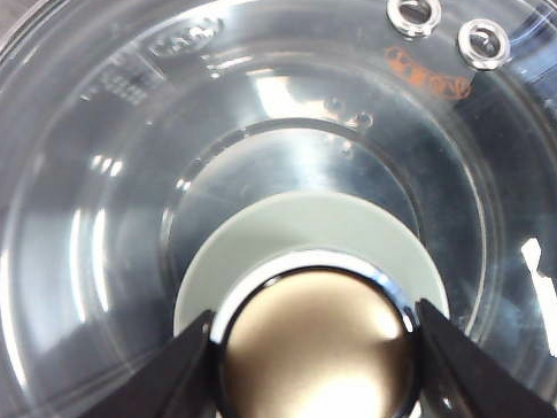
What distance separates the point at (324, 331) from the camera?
10.5 cm
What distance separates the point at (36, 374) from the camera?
19.7 cm
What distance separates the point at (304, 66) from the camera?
23.7 cm
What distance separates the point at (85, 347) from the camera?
22.6 cm
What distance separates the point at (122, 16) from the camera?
17.2 cm
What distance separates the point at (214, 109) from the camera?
25.1 cm
